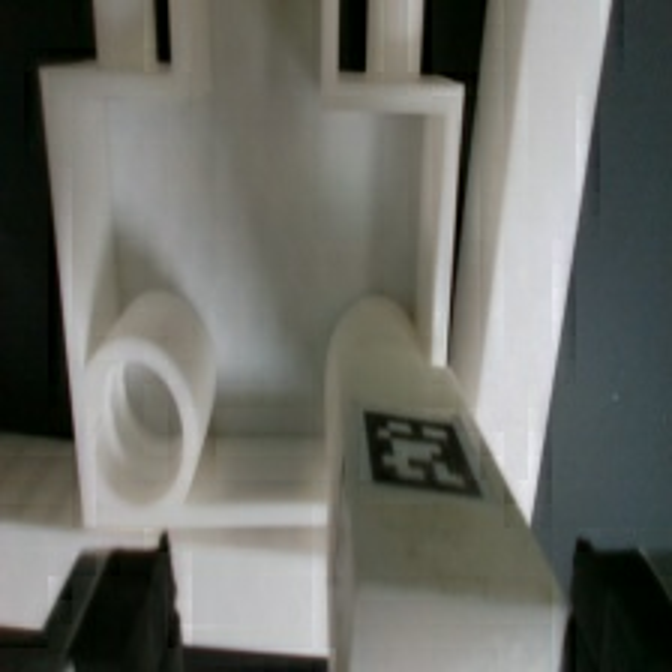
Distance, pixel (388, 526) to pixel (280, 46) (m)? Tell me briefly.
=> Looks like 0.096 m.
Estimate the real-world distance between pixel (214, 151) and pixel (364, 451). Measure in m. Tell me briefly.
=> That's roughly 0.081 m.
How far into the scene is pixel (280, 46), counting from the camera (m)? Tell me briefly.
=> Pixel (280, 46) sits about 0.142 m away.
Give the 3D distance separating pixel (280, 307) and pixel (7, 112). Measure in m. Tell me briefly.
=> That's roughly 0.087 m.
Camera distance of pixel (364, 451) (m)? Tell me briefly.
=> About 0.095 m from the camera.
Along the viewing direction, how far away is pixel (214, 151) (m)? Tell me briefly.
=> 0.147 m from the camera.
How far into the scene is pixel (523, 253), counting from the camera (m)? Tell me briefly.
=> About 0.127 m.
